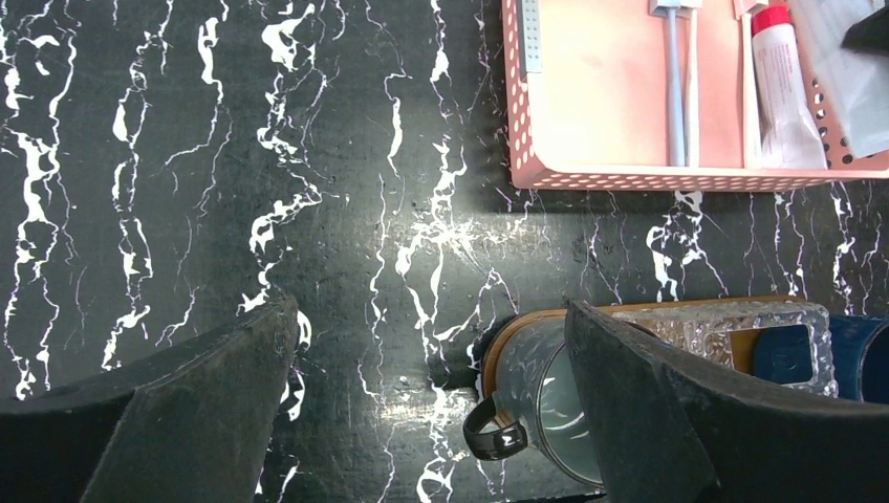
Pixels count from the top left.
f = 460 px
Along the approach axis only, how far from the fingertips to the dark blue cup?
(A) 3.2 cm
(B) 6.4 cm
(B)
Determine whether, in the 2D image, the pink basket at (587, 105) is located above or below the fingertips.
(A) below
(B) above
(B)
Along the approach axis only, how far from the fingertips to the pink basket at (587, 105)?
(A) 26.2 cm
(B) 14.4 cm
(A)
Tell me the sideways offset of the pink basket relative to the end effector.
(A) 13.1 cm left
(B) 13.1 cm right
(B)
